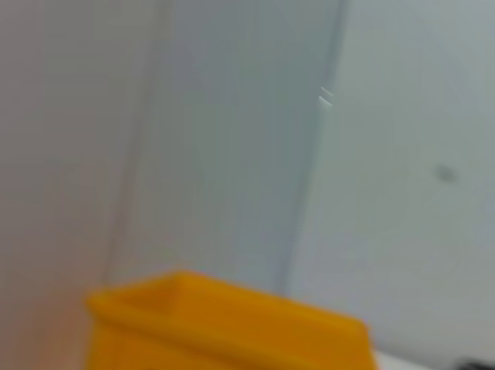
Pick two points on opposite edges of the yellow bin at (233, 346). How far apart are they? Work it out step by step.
Actual size ≈ 22.1 cm
Edge pixels: (92, 333), (367, 333)
Size in pixels = 367 − 92 = 275 px
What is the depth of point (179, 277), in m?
0.574
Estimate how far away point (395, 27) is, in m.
0.892
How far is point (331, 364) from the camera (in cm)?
52.6
